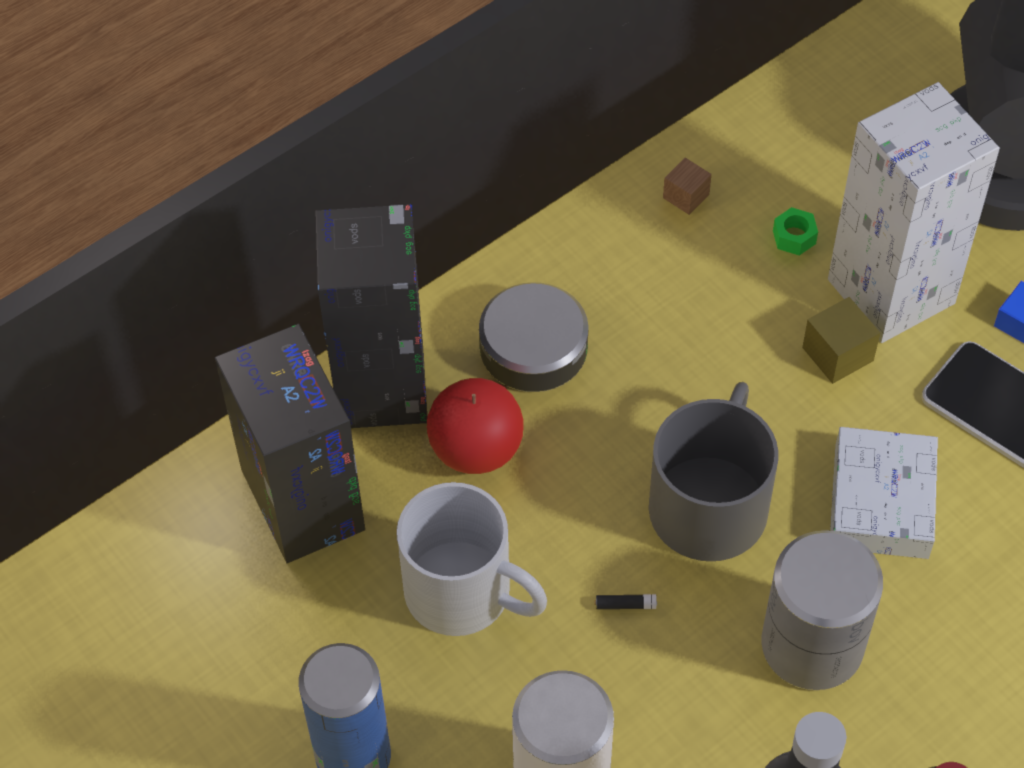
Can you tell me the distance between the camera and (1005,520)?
161.3 centimetres

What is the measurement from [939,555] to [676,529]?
0.199 meters

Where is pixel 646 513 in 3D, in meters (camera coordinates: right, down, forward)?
(0.101, 0.097, 1.620)

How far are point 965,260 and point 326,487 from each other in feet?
1.726

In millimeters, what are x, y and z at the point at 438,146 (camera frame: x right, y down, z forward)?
(-61, -196, 1778)

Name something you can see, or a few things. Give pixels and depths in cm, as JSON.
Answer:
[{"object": "can", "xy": [821, 609], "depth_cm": 145.3}, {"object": "box", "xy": [885, 490], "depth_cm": 159.4}]

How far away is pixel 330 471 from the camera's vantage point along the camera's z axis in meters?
1.523

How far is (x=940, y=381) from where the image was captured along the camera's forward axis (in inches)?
65.71

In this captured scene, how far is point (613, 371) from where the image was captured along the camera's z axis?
5.536ft

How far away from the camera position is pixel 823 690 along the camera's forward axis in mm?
1541

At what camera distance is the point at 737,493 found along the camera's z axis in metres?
1.623

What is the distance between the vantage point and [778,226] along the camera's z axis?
1739 millimetres

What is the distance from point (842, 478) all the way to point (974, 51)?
1.183 ft

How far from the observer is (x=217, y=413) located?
6.035 feet

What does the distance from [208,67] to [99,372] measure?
1050 mm

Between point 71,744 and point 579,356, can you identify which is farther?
point 579,356

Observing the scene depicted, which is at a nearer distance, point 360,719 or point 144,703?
point 360,719

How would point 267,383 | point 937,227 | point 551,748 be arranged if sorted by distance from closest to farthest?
point 551,748 < point 267,383 < point 937,227
